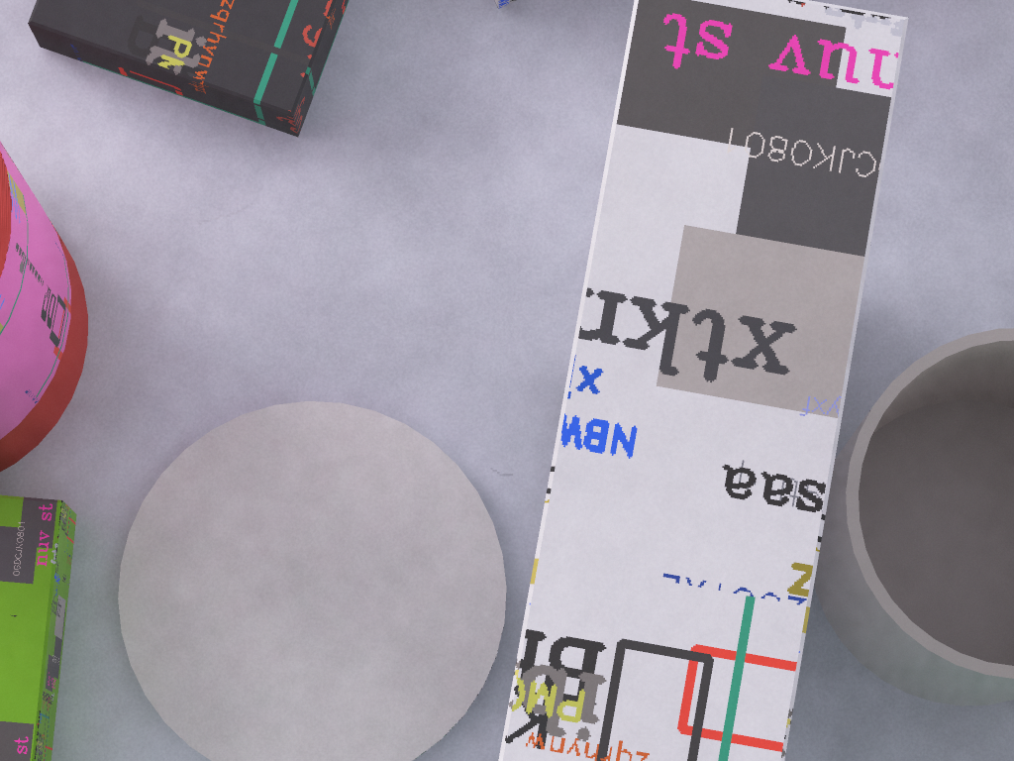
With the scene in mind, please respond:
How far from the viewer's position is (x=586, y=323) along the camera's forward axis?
2.285ft

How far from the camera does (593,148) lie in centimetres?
97.8

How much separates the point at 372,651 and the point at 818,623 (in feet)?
0.39

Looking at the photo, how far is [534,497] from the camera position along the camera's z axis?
964 mm

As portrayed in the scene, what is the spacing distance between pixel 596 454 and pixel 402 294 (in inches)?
11.23

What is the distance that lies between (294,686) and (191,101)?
0.16m

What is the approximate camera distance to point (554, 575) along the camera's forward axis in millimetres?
689

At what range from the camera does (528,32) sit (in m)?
0.98

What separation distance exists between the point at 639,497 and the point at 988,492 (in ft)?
0.94

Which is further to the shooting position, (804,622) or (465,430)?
(465,430)

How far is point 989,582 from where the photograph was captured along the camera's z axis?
0.96 meters

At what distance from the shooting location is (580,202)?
976 mm

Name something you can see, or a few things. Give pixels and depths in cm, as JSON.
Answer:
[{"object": "coaster", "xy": [312, 589], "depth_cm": 95.6}]

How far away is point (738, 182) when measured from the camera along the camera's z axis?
701mm

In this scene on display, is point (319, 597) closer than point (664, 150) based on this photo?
No

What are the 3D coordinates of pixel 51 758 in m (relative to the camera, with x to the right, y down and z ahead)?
(-0.120, 0.100, 0.953)

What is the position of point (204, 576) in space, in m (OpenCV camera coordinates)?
(-0.080, 0.052, 0.956)

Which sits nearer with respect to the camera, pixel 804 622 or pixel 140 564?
pixel 804 622
